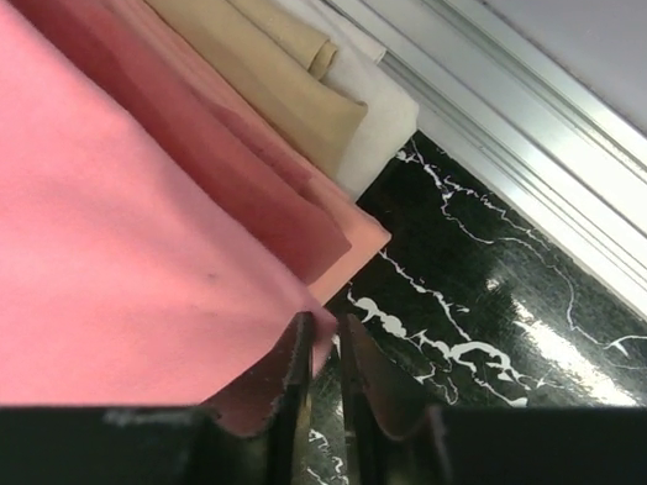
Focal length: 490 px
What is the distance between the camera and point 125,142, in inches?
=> Looking through the camera, point 125,142 is about 5.7 inches away.
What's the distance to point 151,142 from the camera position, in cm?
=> From where the picture was taken, point 151,142 is about 14.8 centimetres away.
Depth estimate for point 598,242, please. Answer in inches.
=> Relative to the camera, point 598,242 sits at a depth of 8.3 inches.
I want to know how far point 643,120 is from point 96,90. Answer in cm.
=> The 3D distance between point 643,120 and point 96,90 comes to 21.6 centimetres.
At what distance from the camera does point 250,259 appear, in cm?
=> Point 250,259 is at a depth of 14.8 centimetres.
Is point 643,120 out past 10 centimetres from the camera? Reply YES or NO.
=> YES
